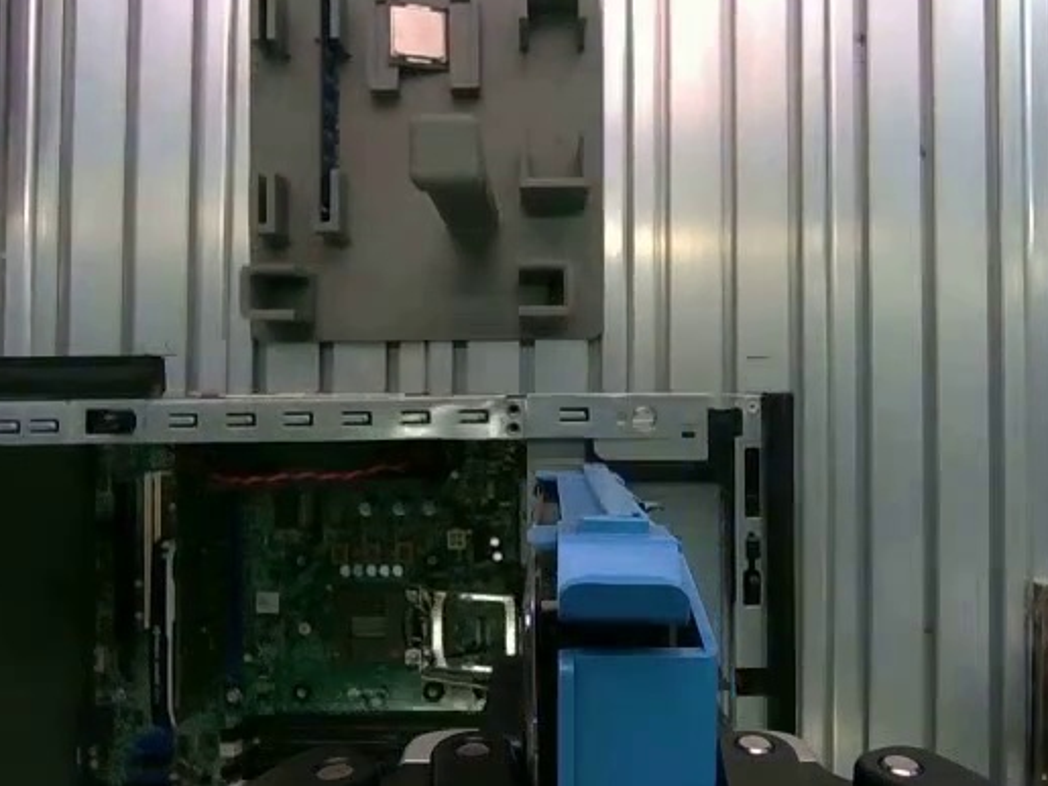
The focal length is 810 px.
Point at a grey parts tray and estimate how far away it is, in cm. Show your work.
Pixel: (373, 119)
Edges: (251, 151), (601, 151)
Apparent span = 601 - 251 = 350 px
Actual span: about 20.7 cm
Distance from the camera = focal length * actual span / apparent span = 810 * 20.7 / 350 = 47.9 cm
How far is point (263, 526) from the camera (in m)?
0.459
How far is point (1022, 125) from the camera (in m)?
0.484
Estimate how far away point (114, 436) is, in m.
0.305
